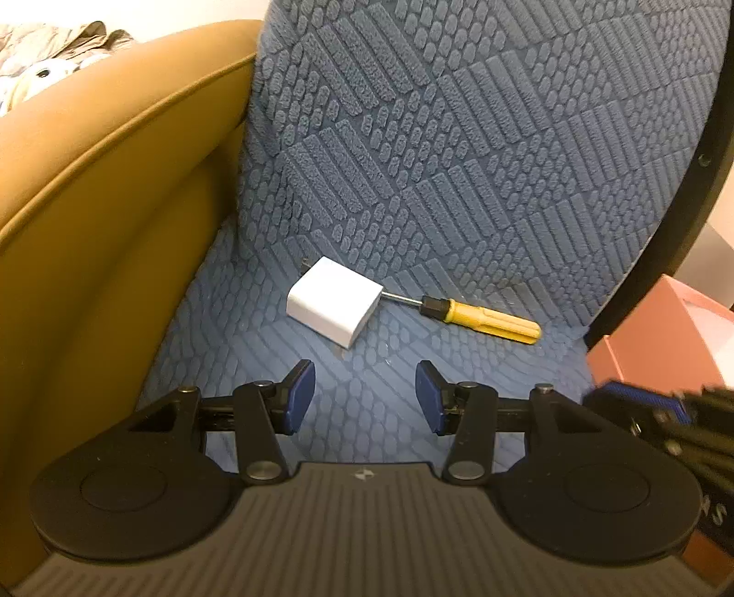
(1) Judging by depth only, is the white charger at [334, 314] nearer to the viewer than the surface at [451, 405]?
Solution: No.
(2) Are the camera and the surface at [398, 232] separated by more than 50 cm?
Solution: No.
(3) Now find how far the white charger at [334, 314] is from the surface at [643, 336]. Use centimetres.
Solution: 27.7 cm.
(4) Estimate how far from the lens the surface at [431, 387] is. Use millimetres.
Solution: 114 mm.
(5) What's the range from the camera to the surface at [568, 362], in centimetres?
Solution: 29.6 cm.
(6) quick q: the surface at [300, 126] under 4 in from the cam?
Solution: No.
